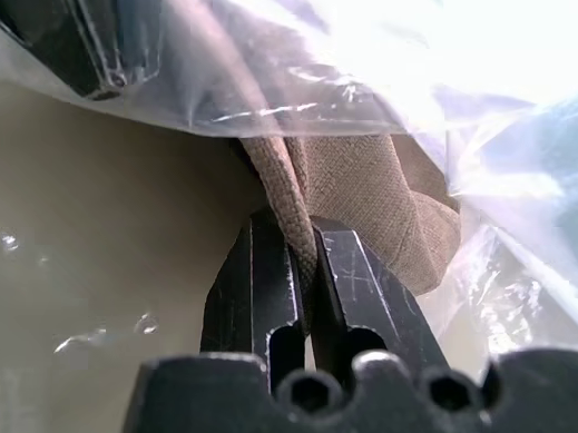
the cap located at (355, 192) vs the spot at (87, 67) nearer camera - the spot at (87, 67)
the spot at (35, 6) camera distance - 6.2 cm
range to the spot at (542, 411) - 5.3 cm
sensor-to-spot at (54, 344) distance - 8.8 cm
additional distance the spot at (348, 158) beyond the spot at (203, 342) - 4.2 cm
depth at the spot at (332, 259) - 7.5 cm
